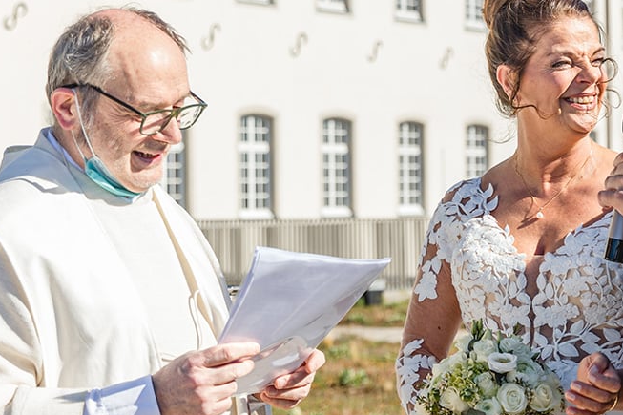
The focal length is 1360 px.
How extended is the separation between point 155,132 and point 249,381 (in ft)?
2.02

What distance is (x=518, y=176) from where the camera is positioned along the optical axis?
12.9 ft

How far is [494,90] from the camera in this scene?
13.3 ft

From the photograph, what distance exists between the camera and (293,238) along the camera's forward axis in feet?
91.0

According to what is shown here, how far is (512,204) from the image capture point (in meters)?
3.86

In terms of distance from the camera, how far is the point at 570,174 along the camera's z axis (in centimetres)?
384

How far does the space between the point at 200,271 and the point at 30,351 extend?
23.4 inches

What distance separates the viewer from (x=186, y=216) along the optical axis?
360 cm

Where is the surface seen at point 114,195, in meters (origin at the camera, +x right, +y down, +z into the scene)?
(-0.46, -0.03, 3.26)

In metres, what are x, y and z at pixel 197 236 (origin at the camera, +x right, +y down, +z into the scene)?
(-0.29, 0.07, 3.55)

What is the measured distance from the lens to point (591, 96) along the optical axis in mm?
3749

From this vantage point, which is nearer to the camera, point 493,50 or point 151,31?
point 151,31

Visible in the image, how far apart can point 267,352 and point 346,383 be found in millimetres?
11094

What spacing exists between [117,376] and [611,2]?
3438cm

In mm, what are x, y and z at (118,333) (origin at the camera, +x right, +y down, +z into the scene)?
(-419, 276, 3061)

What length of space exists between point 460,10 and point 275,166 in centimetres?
691

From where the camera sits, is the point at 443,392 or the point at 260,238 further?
the point at 260,238

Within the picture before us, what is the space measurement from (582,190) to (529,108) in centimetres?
28

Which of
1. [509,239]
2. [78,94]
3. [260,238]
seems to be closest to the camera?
[78,94]

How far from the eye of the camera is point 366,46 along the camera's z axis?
29539mm

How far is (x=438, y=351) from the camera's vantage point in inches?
159

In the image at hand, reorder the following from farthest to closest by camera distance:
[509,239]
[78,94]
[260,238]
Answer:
[260,238] > [509,239] > [78,94]

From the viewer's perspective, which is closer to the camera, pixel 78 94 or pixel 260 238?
pixel 78 94
